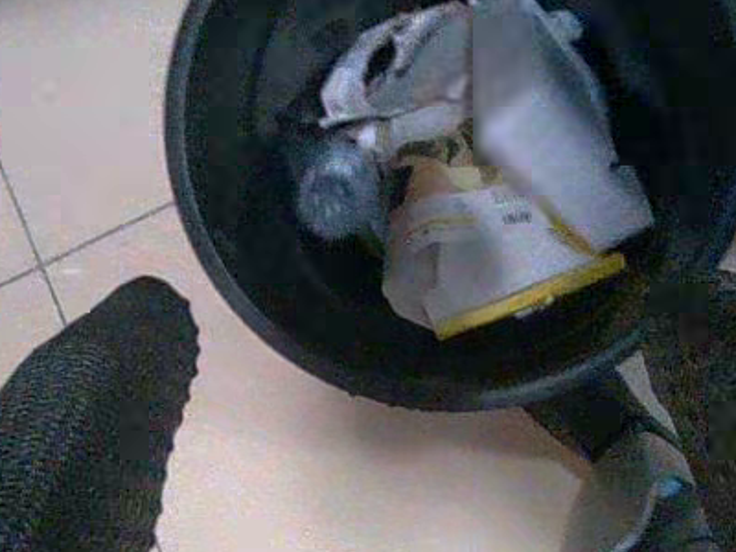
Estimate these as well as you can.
**I'd like the distance from the camera to the spot at pixel (516,170). In inches, please.**
15.4 in

**In this image, which is closer: the spot at pixel (602,269) or the spot at pixel (94,319)?**
the spot at pixel (94,319)

**How far does the spot at pixel (129,52) lie from the point of view of this shot? In inches, please.**
22.8 in

**I want to know how far the spot at pixel (322,503) is from the camera. In inches, please.**
22.9 in

**What's the distance from my viewpoint to the spot at pixel (293,260)? In inches, please.**
17.1 in

**How much distance lies between the spot at pixel (129,52) and the spot at pixel (293,260), point to point? In inches, please.**
10.4 in

